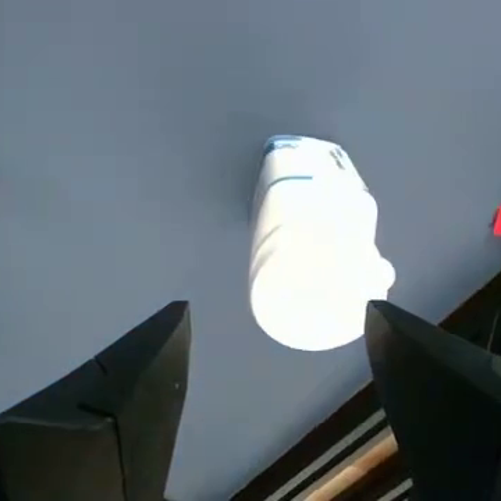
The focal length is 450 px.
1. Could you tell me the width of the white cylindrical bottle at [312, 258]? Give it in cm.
It's about 3.7 centimeters across.
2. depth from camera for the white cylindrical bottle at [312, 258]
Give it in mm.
The depth is 128 millimeters.
